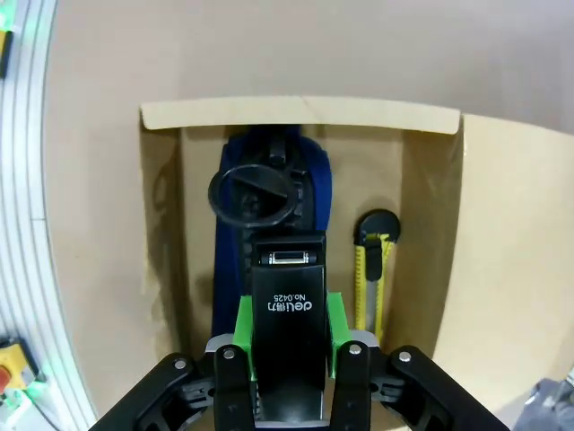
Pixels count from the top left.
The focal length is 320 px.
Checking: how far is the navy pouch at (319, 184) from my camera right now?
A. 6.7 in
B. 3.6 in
A. 6.7 in
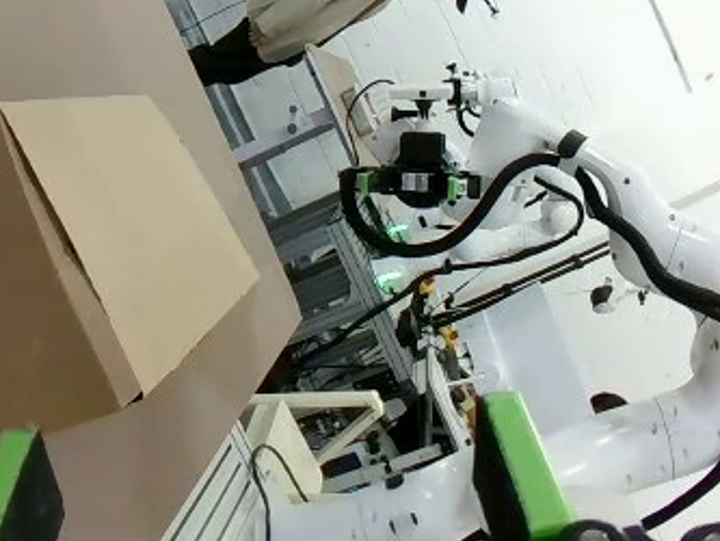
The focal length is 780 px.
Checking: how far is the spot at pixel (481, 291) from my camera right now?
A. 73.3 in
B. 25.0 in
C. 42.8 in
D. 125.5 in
D. 125.5 in
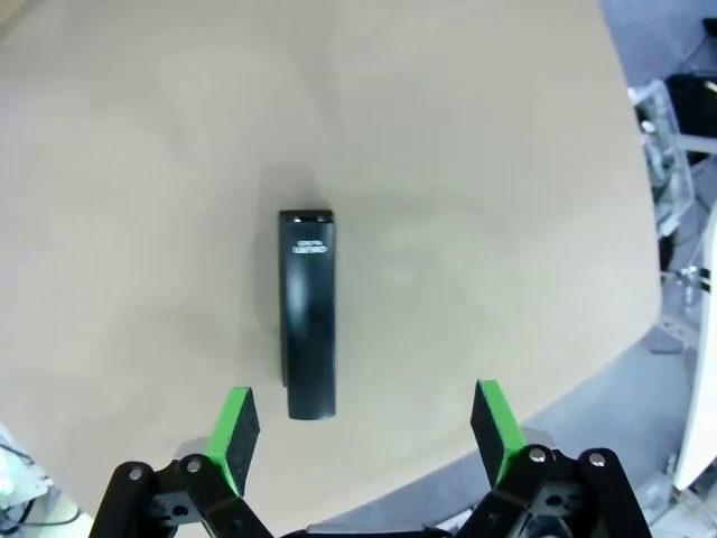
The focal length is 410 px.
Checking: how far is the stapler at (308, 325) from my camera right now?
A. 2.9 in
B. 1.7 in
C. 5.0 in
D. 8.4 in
D. 8.4 in
